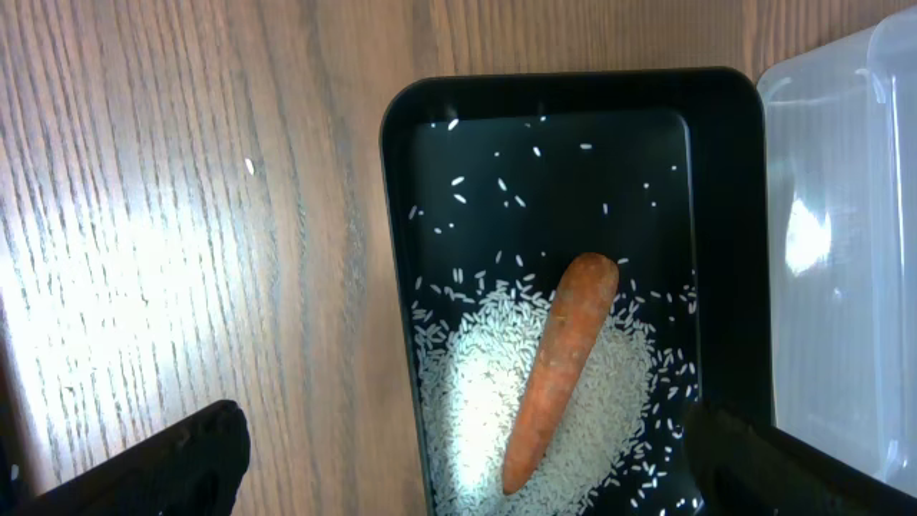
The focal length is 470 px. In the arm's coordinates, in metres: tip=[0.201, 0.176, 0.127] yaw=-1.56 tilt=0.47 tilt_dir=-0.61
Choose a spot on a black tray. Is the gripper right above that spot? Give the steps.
Black tray: pixel (669, 123)
Spot straight below the gripper: (379, 304)
Error right in the image ≈ 0.158 m
Error up in the image ≈ 0.095 m
Image right, in the arm's axes = (cos(yaw), sin(yaw)) = (cos(-1.56), sin(-1.56)) = (0.011, -1.000)
Image up, in the arm's axes = (-sin(yaw), cos(yaw)) = (1.000, 0.011)
Move = error right × image right + error up × image up = 0.158 × (0.011, -1.000) + 0.095 × (1.000, 0.011) = (0.097, -0.157) m
New position = tip + move = (0.201, 0.176) + (0.097, -0.157) = (0.298, 0.019) m
Distance to move = √(0.097² + (-0.157)²) = 0.185 m
Lined up (within 0.02 m)? 0.185 ≥ 0.02, so no
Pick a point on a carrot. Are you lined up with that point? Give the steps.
Carrot: pixel (588, 287)
Spot straight below the gripper: (379, 304)
Error right in the image ≈ 0.095 m
Error up in the image ≈ 0.010 m
Image right, in the arm's axes = (cos(yaw), sin(yaw)) = (cos(-1.56), sin(-1.56)) = (0.011, -1.000)
Image up, in the arm's axes = (-sin(yaw), cos(yaw)) = (1.000, 0.011)
Move = error right × image right + error up × image up = 0.095 × (0.011, -1.000) + 0.010 × (1.000, 0.011) = (0.011, -0.095) m
New position = tip + move = (0.201, 0.176) + (0.011, -0.095) = (0.212, 0.081) m
Distance to move = √(0.011² + (-0.095)²) = 0.096 m
Lined up (within 0.02 m)? 0.096 ≥ 0.02, so no
